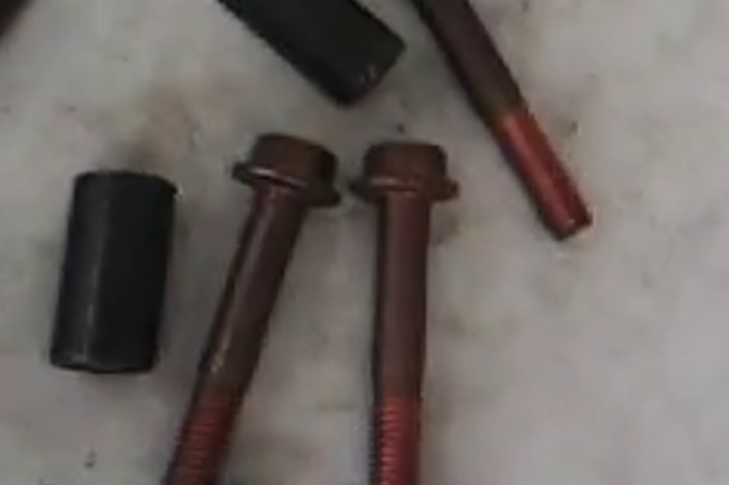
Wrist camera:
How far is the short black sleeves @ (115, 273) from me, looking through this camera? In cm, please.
26.4
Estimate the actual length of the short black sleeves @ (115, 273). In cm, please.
3.5
